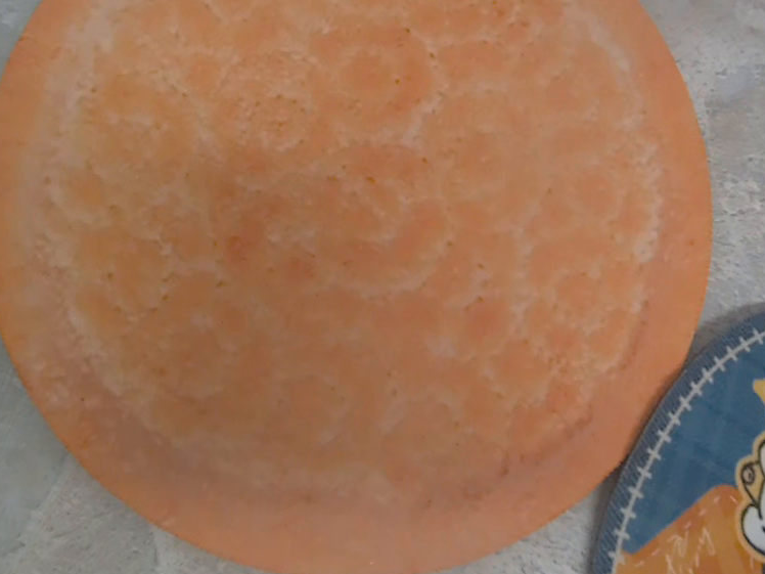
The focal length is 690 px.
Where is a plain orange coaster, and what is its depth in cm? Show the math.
Position in the image: (342, 210)
Opposite edges: (30, 19), (653, 409)
Apparent size = √((653 - 30)² + (409 - 19)²) = 735 px
Real size ≈ 20.3 cm
Distance = focal length × real size / apparent size = 690 × 20.3 / 735 = 19.1 cm
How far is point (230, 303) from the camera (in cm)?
18.2
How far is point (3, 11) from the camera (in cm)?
20.2
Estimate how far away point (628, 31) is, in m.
0.22
